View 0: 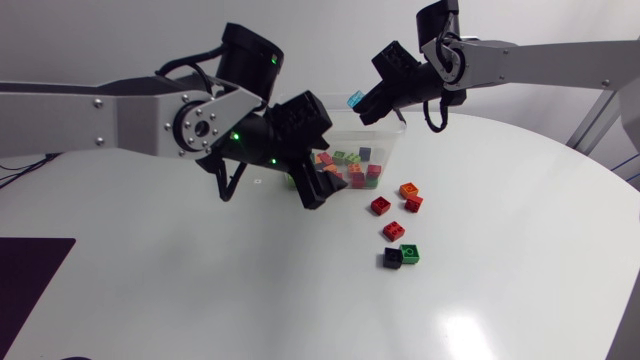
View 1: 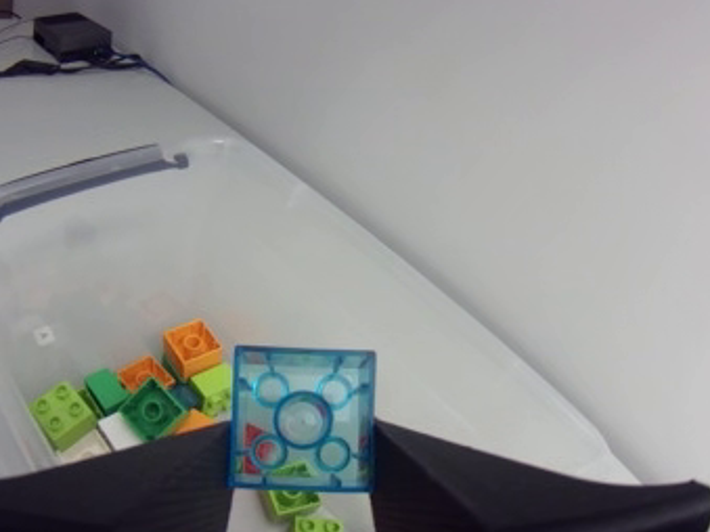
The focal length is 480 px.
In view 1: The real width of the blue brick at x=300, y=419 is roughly 3.0 centimetres.
